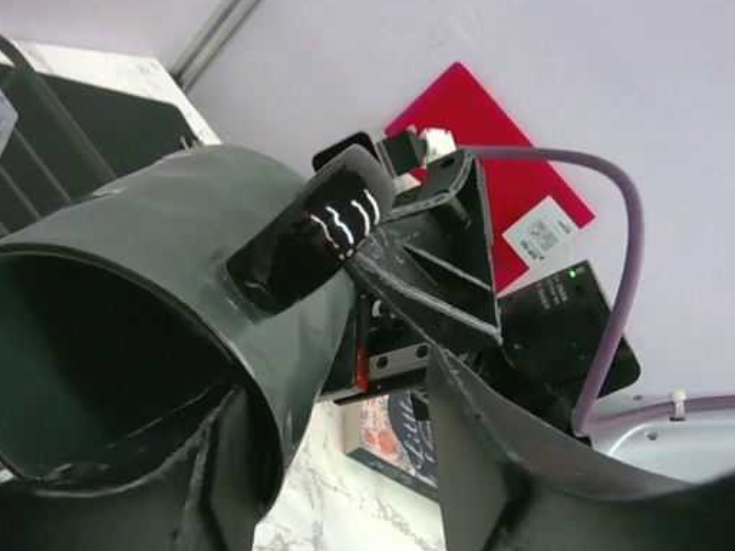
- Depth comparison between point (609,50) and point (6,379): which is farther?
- It's point (609,50).
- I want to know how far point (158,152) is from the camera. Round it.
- Close to 61 centimeters.
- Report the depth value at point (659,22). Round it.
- 58 centimeters or so.
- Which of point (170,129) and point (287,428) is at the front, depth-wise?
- It looks like point (287,428) is nearer.
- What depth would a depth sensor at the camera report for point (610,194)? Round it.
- About 64 centimeters from the camera.
